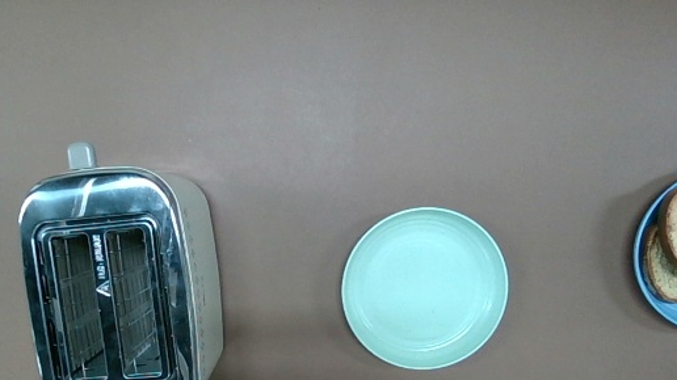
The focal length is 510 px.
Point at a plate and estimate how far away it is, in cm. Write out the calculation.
Pixel: (423, 288)
Edges: (341, 288), (507, 288)
Size in pixels = 507 - 341 = 166 px
Real size ≈ 19.8 cm
Distance from the camera = focal length * real size / size in pixels = 510 * 19.8 / 166 = 60.8 cm
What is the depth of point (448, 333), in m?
0.63
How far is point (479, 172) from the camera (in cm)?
60.9
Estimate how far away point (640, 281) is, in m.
0.60
